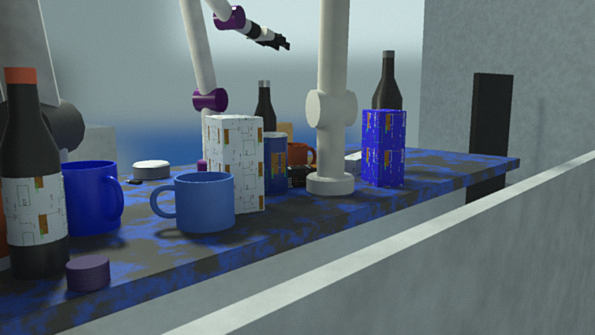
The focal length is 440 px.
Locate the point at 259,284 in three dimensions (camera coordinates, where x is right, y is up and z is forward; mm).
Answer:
(-194, -603, 2280)

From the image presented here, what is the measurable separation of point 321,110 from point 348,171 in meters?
0.29

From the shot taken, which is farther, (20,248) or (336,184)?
(336,184)

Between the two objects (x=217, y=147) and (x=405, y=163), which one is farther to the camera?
(x=405, y=163)

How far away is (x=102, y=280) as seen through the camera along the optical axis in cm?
46.7

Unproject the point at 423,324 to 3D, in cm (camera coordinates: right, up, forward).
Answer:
(9.5, -11.9, 33.3)

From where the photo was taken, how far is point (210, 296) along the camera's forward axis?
2142mm

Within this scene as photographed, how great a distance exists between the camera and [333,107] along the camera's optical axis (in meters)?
0.84

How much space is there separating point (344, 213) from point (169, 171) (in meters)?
0.50

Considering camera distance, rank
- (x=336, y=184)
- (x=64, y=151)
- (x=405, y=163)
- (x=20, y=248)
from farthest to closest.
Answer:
(x=405, y=163)
(x=336, y=184)
(x=64, y=151)
(x=20, y=248)

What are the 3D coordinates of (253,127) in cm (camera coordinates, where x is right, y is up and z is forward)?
(-7.4, 6.7, 73.5)

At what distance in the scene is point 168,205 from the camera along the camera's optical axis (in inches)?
31.75

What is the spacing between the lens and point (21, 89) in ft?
1.54

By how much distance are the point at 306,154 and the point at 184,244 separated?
48.5cm

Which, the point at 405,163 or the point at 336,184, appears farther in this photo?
the point at 405,163

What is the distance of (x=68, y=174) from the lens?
2.027 feet

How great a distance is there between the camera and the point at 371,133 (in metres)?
0.96

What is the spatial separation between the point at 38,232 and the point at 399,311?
397mm

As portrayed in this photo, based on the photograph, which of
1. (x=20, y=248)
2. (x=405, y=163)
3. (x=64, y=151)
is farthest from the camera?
(x=405, y=163)

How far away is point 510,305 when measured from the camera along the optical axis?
1.577 ft

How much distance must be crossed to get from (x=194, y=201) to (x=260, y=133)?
17.1 cm

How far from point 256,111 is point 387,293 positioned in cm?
86.5

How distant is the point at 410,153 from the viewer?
57.48 inches
